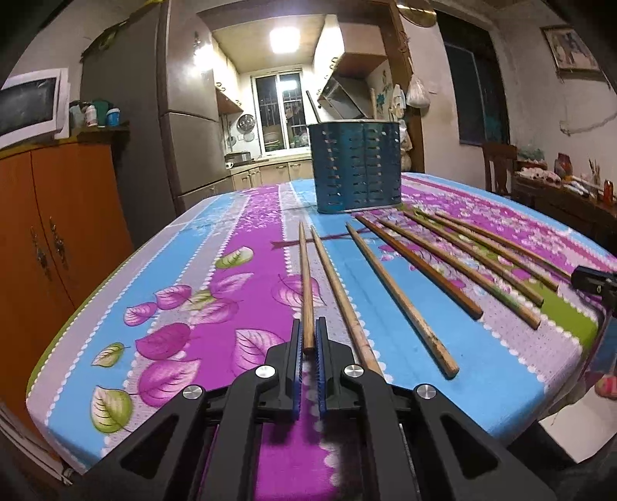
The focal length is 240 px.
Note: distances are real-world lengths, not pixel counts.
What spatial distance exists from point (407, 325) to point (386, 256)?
0.096 meters

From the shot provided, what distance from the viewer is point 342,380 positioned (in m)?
0.077

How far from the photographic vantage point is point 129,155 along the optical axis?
2.344ft

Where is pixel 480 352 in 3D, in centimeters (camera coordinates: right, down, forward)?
(9.8, 5.1, 10.1)

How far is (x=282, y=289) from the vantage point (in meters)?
0.188

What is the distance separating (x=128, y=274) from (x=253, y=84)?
386.7 cm

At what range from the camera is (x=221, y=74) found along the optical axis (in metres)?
1.855

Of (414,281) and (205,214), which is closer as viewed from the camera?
(414,281)

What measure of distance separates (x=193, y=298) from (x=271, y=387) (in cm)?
14.3

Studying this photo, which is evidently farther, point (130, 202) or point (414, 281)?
point (130, 202)

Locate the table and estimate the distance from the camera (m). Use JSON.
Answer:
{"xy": [481, 385], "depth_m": 0.083}

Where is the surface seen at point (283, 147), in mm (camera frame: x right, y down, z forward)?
(-386, -1816, 3431)

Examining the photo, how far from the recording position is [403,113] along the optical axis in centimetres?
134.2

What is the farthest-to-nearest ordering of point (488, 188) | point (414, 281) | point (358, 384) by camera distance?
point (488, 188) > point (414, 281) > point (358, 384)

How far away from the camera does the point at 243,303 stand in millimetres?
175

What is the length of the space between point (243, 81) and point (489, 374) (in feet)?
13.251

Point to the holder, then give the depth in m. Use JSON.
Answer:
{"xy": [357, 165], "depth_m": 0.328}

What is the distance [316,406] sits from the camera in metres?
0.095

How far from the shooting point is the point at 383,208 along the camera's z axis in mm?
363
